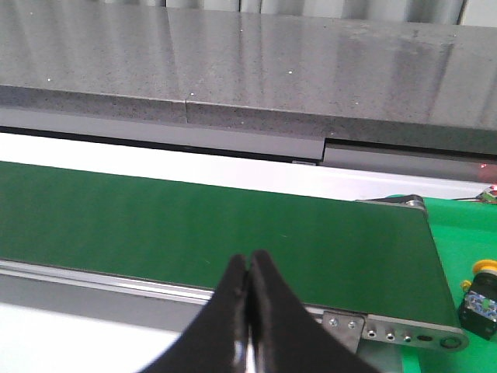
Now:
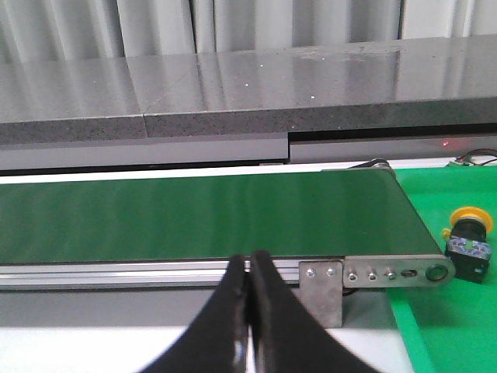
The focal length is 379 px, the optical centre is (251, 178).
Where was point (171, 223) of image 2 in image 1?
[208, 243]
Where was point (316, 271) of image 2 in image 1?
[339, 322]
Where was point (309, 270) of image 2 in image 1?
[332, 320]
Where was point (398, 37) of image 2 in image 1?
[458, 21]
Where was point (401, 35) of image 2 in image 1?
[462, 17]
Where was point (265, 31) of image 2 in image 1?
out of view
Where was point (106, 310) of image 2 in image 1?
[143, 308]
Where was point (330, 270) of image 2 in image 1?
[352, 322]
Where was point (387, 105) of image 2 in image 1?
[433, 127]
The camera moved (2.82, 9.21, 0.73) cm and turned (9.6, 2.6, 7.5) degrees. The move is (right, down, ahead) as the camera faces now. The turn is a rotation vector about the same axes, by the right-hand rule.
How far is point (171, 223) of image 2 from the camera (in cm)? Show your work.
In image 1: (208, 243)
Lens distortion: small
With the camera's turn undone = (208, 243) rotated by (-9.6, -2.6, -7.5) degrees = (202, 318)
Parallax in y = 318 - 223 = 95 px
Pixels from centre = 318 - 178 = 140 px
Depth = (focal length * move down - pixels from centre * move ahead) / parallax = (379 * 9.21 - 140 * 0.73) / 95 = (3490.59 - 102.2) / 95 = 3388.39 / 95 = 35.7 cm
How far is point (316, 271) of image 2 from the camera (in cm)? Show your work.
In image 1: (339, 322)
Lens distortion: small
With the camera's turn undone = (339, 322) rotated by (-9.6, -2.6, -7.5) degrees = (351, 385)
Parallax in y = 385 - 271 = 114 px
Pixels from centre = 385 - 178 = 207 px
Depth = (focal length * move down - pixels from centre * move ahead) / parallax = (379 * 9.21 - 207 * 0.73) / 114 = (3490.59 - 151.11) / 114 = 3339.48 / 114 = 29.3 cm
